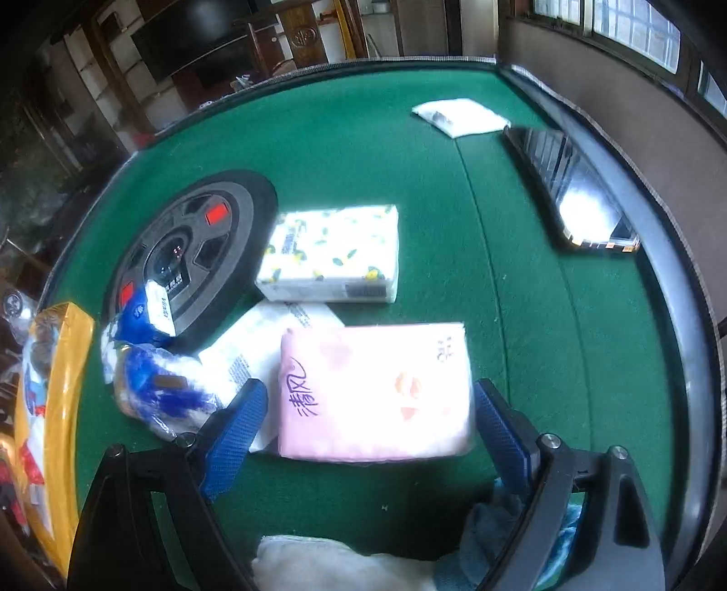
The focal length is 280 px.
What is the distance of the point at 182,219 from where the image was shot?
0.748ft

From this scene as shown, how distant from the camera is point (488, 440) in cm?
8.8

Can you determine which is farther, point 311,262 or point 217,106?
point 217,106

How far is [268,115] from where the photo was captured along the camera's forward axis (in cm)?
31.9

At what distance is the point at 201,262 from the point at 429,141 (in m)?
0.220

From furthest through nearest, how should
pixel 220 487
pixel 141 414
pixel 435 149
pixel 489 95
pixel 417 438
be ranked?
pixel 489 95
pixel 435 149
pixel 141 414
pixel 417 438
pixel 220 487

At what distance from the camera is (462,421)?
94mm

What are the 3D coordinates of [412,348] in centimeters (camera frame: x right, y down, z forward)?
(1.8, 1.6, 10.6)

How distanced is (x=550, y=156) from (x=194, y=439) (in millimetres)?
293

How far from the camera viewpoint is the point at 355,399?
0.100 metres

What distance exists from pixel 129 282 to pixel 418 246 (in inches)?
10.70

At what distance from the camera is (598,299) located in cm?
12.5

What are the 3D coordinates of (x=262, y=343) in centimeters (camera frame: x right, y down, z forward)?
(-5.5, 1.9, 14.1)

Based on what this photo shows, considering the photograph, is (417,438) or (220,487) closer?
(220,487)

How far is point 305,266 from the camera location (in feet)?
0.444

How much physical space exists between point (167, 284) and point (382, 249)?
0.182m

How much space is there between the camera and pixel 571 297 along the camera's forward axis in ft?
0.423

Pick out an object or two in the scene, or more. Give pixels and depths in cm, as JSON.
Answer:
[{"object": "desk", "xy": [364, 150], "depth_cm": 22.1}, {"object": "pink tissue pack", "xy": [377, 391], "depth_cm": 10.0}]
